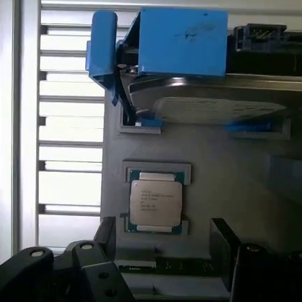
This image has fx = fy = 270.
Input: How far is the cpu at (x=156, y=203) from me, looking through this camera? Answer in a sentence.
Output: The camera is separated from the cpu at (x=156, y=203) by 0.223 meters.
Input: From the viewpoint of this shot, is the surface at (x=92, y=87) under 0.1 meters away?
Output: no
